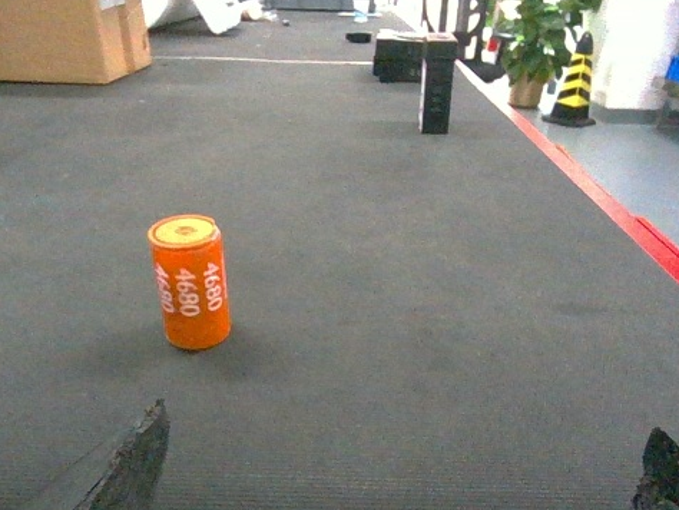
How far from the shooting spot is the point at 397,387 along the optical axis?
1.181 feet

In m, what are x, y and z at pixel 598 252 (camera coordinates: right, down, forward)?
(0.244, -0.001, 0.549)

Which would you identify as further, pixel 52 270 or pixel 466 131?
pixel 466 131

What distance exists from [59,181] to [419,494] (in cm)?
57.7

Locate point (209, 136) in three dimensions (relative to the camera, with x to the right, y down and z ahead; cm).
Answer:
(-19.2, -17.3, 86.2)

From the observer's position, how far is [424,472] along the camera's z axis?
0.303 meters

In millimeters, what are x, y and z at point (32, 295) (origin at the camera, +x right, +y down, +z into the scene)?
(-240, 32, 444)

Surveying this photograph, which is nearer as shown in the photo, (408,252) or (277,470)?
(277,470)

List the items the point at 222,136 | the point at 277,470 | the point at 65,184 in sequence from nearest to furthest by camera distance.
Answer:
the point at 277,470 → the point at 65,184 → the point at 222,136

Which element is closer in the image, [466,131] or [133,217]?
[133,217]

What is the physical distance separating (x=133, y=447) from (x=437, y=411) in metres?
0.279

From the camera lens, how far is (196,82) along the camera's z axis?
1.221 meters

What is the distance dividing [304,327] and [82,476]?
1.106 feet

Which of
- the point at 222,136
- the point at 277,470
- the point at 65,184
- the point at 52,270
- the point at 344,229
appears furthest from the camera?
the point at 222,136

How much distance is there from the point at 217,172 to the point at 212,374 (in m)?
0.406

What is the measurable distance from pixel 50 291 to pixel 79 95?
0.764m

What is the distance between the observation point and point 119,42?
3.984ft

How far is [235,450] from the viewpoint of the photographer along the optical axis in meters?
0.310

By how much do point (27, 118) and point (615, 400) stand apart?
941 mm

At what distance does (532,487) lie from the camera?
0.982ft

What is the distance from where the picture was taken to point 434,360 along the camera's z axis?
38.7 cm

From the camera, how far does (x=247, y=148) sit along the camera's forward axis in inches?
32.36

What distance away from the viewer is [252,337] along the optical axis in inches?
15.80
